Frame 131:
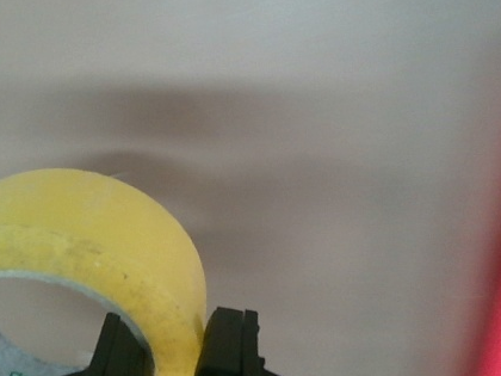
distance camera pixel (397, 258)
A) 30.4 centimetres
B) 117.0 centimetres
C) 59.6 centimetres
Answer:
A) 30.4 centimetres
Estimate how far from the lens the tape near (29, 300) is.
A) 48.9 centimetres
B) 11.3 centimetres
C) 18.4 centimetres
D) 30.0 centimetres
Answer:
D) 30.0 centimetres
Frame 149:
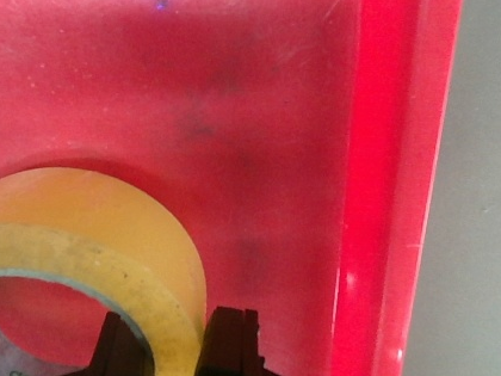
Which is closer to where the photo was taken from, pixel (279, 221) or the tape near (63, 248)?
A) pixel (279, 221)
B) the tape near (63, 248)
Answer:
B) the tape near (63, 248)
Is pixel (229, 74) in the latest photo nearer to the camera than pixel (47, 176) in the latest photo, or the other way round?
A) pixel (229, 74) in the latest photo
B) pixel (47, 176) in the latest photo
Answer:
B) pixel (47, 176) in the latest photo
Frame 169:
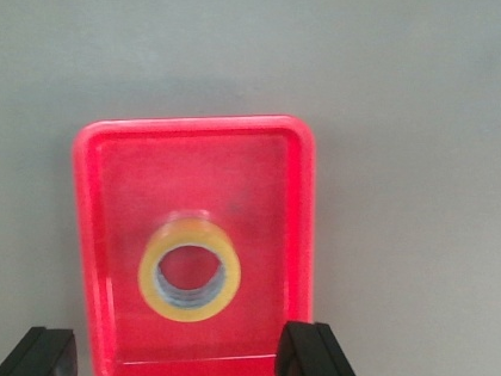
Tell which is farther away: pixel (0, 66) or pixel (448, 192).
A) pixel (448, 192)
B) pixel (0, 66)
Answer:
A) pixel (448, 192)
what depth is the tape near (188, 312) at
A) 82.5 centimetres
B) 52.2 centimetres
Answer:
B) 52.2 centimetres
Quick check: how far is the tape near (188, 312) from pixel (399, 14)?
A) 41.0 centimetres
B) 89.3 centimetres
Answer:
A) 41.0 centimetres
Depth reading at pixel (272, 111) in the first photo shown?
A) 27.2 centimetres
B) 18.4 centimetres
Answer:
A) 27.2 centimetres
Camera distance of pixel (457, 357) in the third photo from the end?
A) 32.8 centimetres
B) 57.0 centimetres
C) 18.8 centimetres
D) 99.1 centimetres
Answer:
A) 32.8 centimetres
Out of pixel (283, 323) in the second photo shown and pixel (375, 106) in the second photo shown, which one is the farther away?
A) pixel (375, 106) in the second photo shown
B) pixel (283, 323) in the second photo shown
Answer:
B) pixel (283, 323) in the second photo shown
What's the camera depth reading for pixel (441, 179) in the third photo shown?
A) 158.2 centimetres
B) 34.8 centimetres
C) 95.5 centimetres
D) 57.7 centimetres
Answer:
D) 57.7 centimetres
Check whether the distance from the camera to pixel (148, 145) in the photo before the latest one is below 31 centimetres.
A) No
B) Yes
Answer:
B) Yes
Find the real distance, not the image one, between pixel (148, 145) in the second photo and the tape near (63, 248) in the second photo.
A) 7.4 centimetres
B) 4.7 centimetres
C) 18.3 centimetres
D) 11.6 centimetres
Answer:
A) 7.4 centimetres
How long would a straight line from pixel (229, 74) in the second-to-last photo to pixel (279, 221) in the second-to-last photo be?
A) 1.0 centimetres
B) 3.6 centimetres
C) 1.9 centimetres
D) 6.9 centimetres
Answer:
D) 6.9 centimetres
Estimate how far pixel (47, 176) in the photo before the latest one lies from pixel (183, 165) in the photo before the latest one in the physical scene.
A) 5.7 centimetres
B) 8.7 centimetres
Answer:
A) 5.7 centimetres
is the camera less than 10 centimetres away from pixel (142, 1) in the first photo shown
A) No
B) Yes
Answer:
A) No
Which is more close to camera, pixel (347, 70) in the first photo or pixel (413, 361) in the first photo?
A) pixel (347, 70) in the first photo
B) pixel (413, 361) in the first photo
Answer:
A) pixel (347, 70) in the first photo
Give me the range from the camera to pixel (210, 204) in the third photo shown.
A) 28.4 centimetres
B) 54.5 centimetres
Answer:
B) 54.5 centimetres
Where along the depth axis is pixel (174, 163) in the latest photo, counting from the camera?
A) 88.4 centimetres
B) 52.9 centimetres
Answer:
B) 52.9 centimetres
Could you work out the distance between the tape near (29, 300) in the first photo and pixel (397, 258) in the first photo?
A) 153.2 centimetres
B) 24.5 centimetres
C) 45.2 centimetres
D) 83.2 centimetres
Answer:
B) 24.5 centimetres
